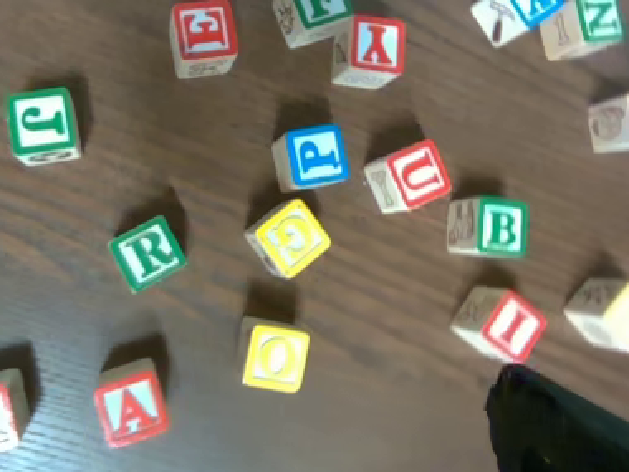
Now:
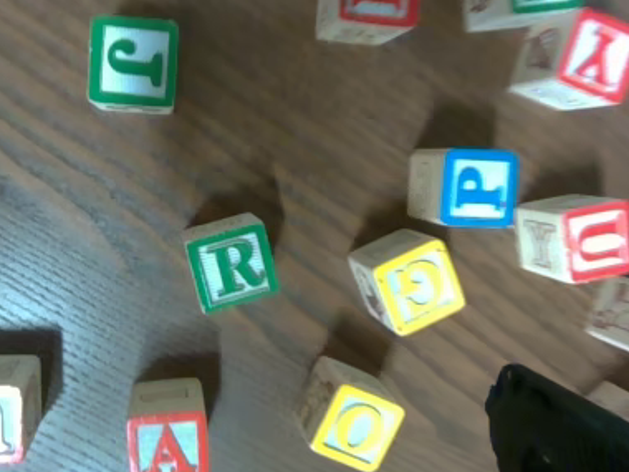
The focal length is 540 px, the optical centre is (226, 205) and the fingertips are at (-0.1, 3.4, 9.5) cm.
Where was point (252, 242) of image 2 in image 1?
[157, 231]
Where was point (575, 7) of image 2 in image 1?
[350, 15]
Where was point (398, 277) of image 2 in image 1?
[274, 234]
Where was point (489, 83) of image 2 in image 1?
[316, 82]
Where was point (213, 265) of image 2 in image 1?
[132, 255]
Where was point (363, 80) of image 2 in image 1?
[221, 100]
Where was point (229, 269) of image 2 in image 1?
[145, 255]
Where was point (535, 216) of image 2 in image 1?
[373, 168]
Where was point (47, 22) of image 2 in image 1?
out of view
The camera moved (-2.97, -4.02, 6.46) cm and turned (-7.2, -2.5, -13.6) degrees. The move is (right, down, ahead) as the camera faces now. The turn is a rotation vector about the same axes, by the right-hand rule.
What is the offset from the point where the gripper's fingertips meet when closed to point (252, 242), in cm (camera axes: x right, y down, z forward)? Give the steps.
Match in image 1: (157, 231)
Lens distortion: small
Without the rotation = (157, 231) rotated by (7.2, 2.5, 13.6) degrees = (184, 150)
Shift in y = 150 - 242 = -92 px
Pixels from centre = 150 - 205 = -55 px
Depth = (focal length * move down - pixels from centre * move ahead) / shift = (540 * (-4.02) - (-55) * 6.46) / (-92) = (-2170.8 - (-355.3)) / (-92) = -1815.5 / (-92) = 19.7 cm
Right of the camera = (x - centre x) * depth / focal length = (252 - 226) * 19.7 / 540 = 0.9 cm
Down from the camera = (y - centre y) * depth / focal length = (242 - 205) * 19.7 / 540 = 1.3 cm
From the fingertips = (right, down, depth) - fingertips = (0.9, 1.3, 19.7) - (-0.1, 3.4, 9.5) = (1.0, -2.1, 10.2) cm
Between the fingers? no
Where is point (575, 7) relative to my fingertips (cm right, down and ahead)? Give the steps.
Match in image 1: (350, 15)
Lens distortion: small
Without the rotation = (350, 15) rotated by (7.2, 2.5, 13.6) degrees = (434, -27)
Shift in x = 434 - 575 = -141 px
Pixels from centre = 434 - 226 = 208 px
Depth = (focal length * move right - pixels from centre * move ahead) / shift = (540 * (-2.97) - 208 * 6.46) / (-141) = (-1603.8 - 1343.68) / (-141) = -2947.48 / (-141) = 20.9 cm
Right of the camera ~ 13.7 cm
Down from the camera ~ -7.8 cm
From the fingertips = (right, down, depth) - fingertips = (13.7, -7.8, 20.9) - (-0.1, 3.4, 9.5) = (13.8, -11.2, 11.4) cm
Between the fingers? no
